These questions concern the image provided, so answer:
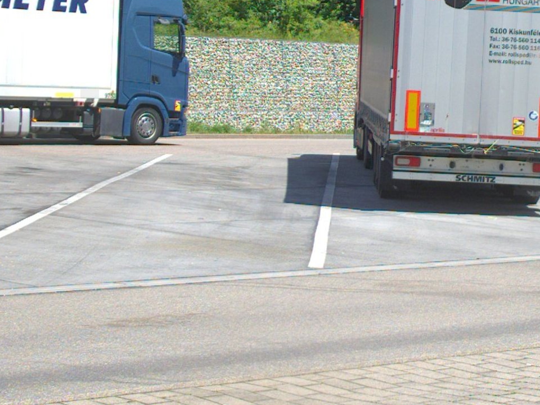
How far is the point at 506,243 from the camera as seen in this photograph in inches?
889

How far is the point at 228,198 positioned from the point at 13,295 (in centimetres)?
1170

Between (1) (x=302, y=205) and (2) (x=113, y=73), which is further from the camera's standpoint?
(2) (x=113, y=73)

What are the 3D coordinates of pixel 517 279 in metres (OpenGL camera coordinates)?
(2.30, -0.71, -17.82)

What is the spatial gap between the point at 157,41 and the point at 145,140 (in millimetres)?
2264

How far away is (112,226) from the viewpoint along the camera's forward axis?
74.1 feet

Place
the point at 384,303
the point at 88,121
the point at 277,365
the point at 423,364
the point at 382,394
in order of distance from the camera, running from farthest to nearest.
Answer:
the point at 88,121 > the point at 384,303 > the point at 277,365 > the point at 423,364 > the point at 382,394

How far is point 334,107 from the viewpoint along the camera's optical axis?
55306 mm

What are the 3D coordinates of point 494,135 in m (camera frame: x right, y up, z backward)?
(3.10, 0.92, -26.51)

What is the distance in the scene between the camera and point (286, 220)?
24.4 m

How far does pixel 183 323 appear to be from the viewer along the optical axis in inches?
547

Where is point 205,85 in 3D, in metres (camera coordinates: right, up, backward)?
(-1.73, 3.12, -52.07)

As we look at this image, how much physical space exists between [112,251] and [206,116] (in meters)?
32.1

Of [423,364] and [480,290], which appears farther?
[480,290]

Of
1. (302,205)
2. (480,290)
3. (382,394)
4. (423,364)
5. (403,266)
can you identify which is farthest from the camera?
(302,205)

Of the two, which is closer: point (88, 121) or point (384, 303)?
point (384, 303)

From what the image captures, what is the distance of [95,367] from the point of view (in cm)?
1119

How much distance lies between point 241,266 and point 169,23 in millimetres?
26185

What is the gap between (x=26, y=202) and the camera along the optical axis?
25.5m

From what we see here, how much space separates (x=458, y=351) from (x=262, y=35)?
43332mm

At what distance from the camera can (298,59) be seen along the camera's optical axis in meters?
54.6

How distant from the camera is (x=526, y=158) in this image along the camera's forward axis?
28.5 metres

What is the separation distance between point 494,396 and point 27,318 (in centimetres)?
539
